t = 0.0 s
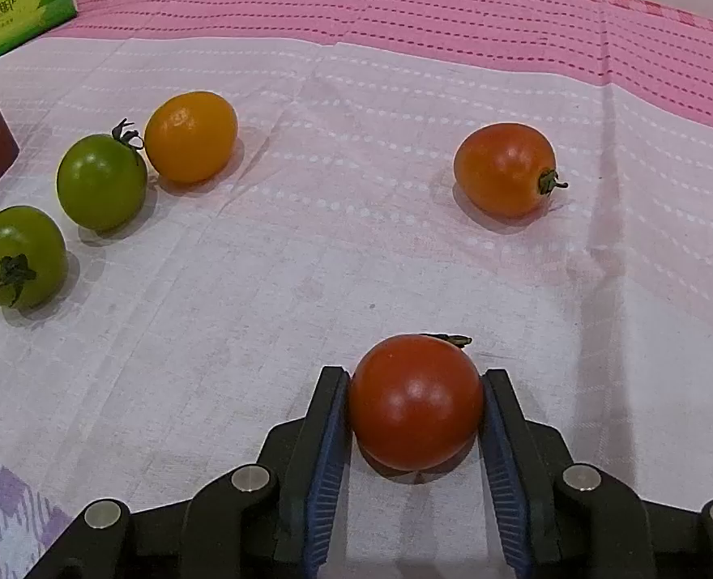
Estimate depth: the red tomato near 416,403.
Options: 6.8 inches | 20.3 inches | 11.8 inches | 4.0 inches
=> 4.0 inches
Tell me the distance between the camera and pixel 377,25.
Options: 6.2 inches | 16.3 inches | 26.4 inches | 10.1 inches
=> 10.1 inches
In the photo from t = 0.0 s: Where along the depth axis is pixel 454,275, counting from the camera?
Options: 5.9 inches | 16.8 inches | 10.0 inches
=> 5.9 inches
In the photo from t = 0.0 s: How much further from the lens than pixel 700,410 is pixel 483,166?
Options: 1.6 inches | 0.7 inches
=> 1.6 inches
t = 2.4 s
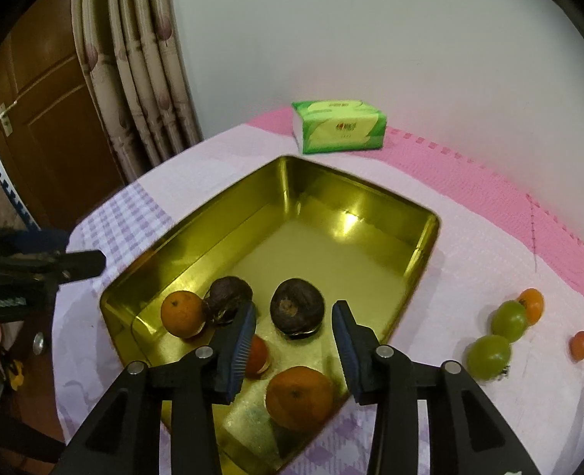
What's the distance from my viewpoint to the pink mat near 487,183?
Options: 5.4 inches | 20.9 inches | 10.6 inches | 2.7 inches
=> 10.6 inches
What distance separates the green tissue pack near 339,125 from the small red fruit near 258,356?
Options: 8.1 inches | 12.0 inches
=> 12.0 inches
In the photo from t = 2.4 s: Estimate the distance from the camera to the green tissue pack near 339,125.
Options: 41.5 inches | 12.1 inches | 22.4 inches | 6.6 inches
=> 12.1 inches
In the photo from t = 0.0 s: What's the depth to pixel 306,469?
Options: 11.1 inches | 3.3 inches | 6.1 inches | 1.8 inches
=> 3.3 inches
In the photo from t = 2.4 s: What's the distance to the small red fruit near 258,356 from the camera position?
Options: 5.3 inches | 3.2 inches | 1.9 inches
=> 5.3 inches
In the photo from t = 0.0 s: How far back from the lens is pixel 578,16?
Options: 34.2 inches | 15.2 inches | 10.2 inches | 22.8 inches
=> 10.2 inches
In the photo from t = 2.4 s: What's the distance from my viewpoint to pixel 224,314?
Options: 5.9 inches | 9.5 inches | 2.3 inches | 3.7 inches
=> 5.9 inches
